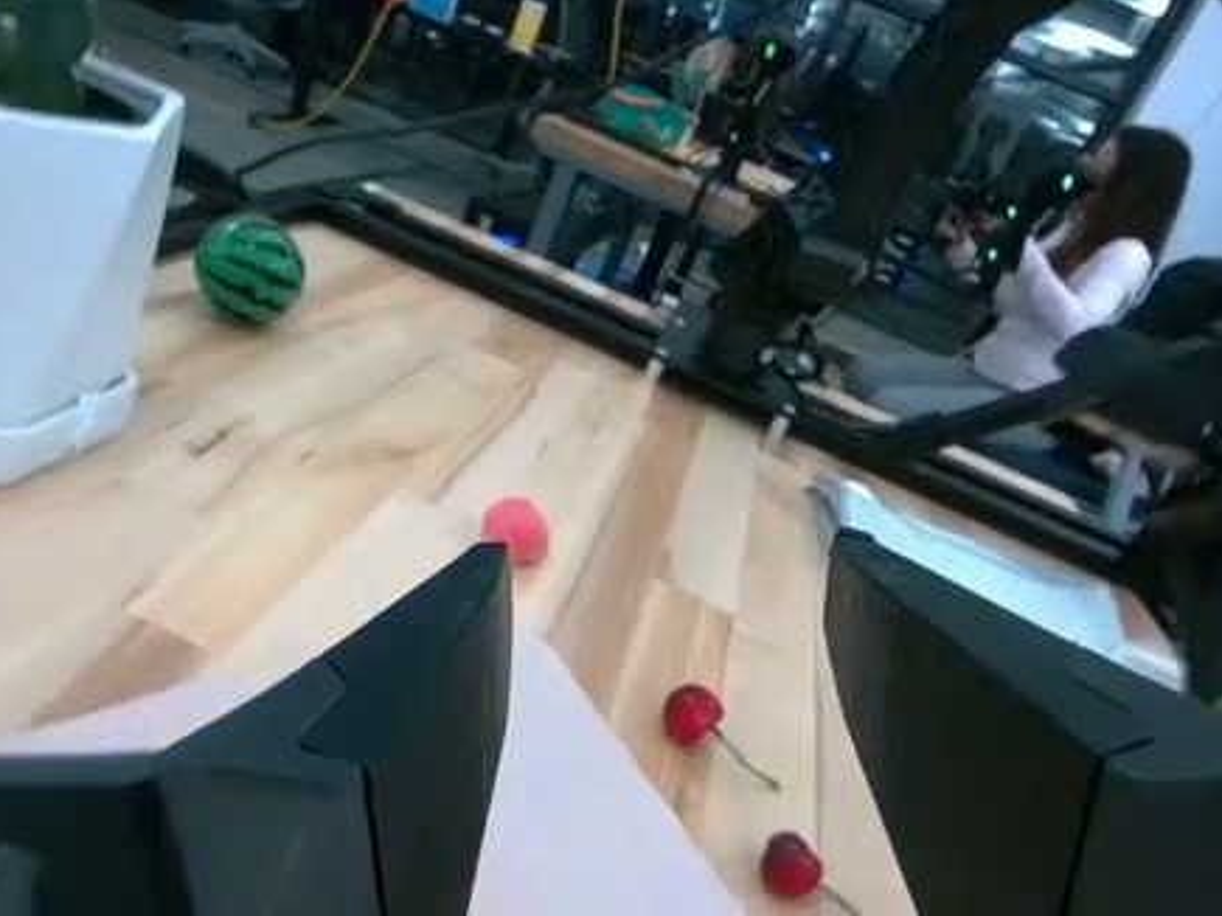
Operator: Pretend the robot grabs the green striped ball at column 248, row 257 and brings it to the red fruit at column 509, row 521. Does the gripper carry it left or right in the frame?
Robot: Right
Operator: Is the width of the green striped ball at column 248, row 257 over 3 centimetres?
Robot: Yes
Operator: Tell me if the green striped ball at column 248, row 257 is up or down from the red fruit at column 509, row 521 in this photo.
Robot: Up
